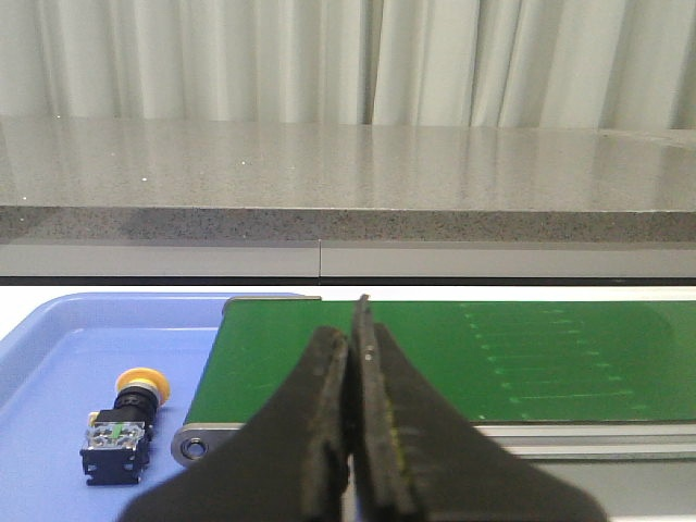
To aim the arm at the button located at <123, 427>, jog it 14.3 cm to the left and 16.6 cm down.
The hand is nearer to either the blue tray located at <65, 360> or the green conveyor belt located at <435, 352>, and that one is the green conveyor belt.
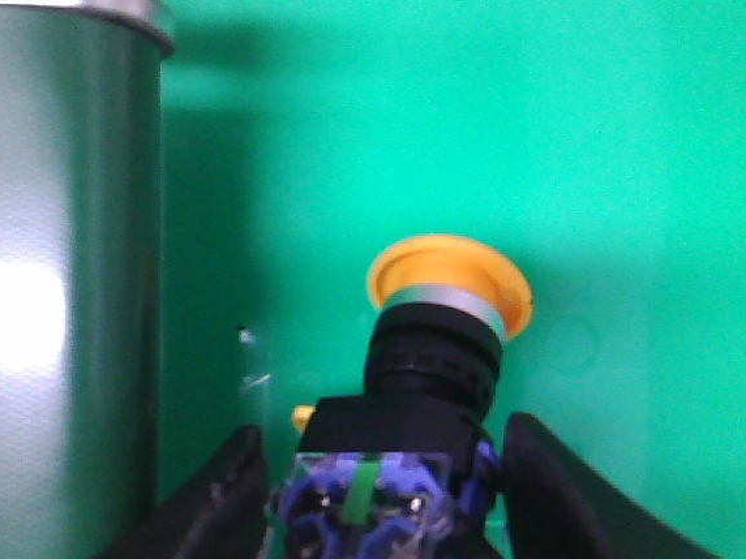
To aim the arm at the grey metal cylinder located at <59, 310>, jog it 5.3 cm to the left and 3.3 cm up.
